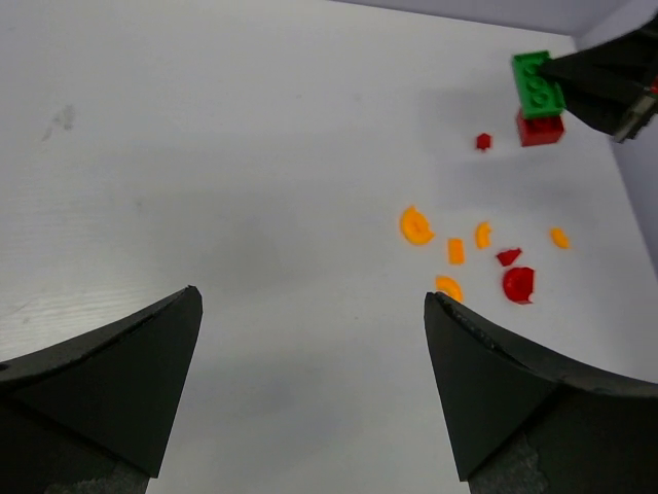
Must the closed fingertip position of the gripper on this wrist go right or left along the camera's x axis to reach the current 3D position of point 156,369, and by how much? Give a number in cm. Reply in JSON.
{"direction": "left", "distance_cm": 4.2}

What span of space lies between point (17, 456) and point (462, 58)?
69.4 cm

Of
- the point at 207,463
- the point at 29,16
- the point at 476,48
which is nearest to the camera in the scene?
the point at 207,463

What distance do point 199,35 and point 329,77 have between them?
0.159 meters

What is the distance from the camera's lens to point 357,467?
408 mm

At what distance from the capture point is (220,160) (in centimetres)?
42.4

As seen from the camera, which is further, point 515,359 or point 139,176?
point 139,176

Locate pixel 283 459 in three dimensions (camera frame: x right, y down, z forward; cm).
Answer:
(-4.2, 20.0, 38.1)

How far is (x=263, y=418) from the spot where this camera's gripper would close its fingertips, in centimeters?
27.9

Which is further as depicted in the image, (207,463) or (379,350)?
(379,350)

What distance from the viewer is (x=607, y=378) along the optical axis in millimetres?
73

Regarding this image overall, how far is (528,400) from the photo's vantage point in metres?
0.074

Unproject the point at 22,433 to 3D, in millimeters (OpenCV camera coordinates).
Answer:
(-49, 30, 65)

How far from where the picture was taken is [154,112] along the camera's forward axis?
0.407m

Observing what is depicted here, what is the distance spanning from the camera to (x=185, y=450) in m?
0.350

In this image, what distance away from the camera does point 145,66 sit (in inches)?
16.25

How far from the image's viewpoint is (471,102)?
1.981 ft

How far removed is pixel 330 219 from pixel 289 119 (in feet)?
0.415

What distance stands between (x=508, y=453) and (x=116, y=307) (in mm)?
352

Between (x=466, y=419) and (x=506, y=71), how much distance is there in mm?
695

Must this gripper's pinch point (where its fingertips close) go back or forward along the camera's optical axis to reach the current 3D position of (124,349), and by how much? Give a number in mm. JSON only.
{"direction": "back", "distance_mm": 54}

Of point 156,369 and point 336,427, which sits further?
point 336,427

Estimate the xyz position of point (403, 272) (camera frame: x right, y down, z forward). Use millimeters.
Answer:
(91, 27, 484)

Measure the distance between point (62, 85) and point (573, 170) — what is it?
2.378ft

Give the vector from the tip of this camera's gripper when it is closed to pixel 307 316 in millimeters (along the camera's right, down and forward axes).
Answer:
(-15, 53, 274)

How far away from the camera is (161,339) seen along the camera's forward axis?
0.381 ft

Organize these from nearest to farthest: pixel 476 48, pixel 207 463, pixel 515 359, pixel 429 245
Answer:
pixel 515 359 → pixel 207 463 → pixel 429 245 → pixel 476 48
